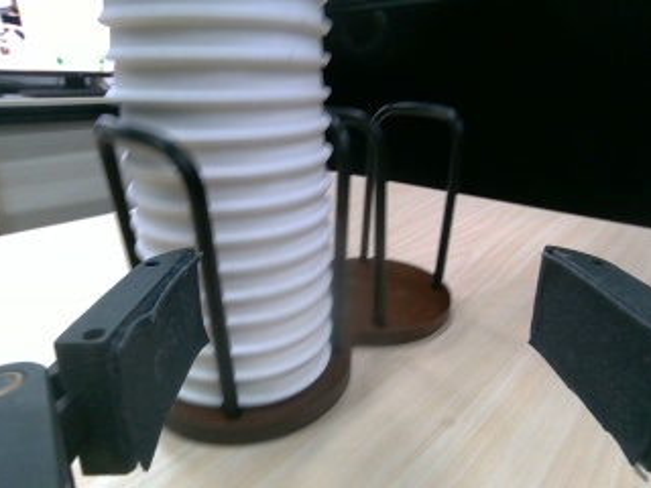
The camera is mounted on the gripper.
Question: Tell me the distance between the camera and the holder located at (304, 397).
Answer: 19.6 cm

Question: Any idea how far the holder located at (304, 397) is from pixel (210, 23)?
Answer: 15.2 cm

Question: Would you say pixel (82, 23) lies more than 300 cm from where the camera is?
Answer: Nope

